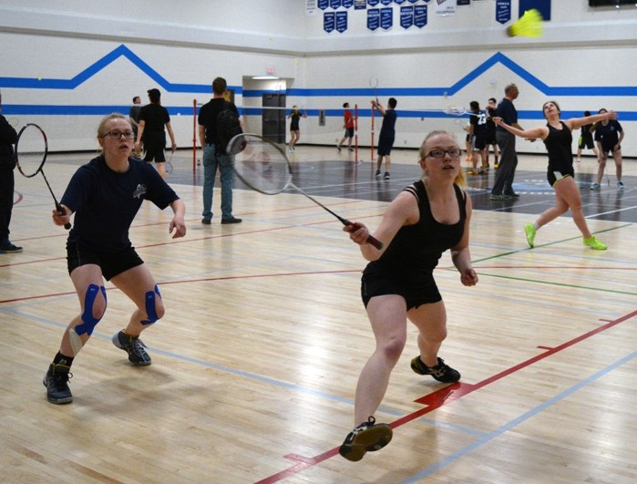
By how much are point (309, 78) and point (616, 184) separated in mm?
21456

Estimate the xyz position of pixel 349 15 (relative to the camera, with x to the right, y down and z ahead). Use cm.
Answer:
(138, -1014, 3669)

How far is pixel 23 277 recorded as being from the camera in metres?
8.84

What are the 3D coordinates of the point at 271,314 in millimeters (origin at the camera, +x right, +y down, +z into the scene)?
(-422, 649, 7309)

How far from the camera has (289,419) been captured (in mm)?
4762

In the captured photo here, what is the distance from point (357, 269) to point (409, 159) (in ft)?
65.6

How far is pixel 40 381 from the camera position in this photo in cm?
544

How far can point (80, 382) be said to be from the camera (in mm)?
5453

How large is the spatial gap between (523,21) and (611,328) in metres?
25.3

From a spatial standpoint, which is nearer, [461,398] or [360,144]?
[461,398]

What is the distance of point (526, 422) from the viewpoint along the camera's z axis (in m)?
4.71

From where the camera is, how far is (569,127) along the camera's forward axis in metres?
10.6

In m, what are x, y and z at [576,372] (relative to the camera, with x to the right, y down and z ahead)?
(1.77, 0.90, 5.65)

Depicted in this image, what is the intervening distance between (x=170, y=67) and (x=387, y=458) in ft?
100

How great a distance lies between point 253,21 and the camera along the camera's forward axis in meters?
35.8

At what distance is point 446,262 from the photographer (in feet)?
32.9

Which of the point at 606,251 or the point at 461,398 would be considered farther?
the point at 606,251

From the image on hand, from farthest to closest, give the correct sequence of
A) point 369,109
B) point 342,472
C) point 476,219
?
point 369,109
point 476,219
point 342,472

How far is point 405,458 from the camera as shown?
4.21 metres

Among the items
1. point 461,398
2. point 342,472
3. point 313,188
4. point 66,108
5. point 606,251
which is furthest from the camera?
point 66,108

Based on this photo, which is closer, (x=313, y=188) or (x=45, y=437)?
(x=45, y=437)

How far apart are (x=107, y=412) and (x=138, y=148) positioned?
44.2 ft

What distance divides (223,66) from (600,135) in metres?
19.7
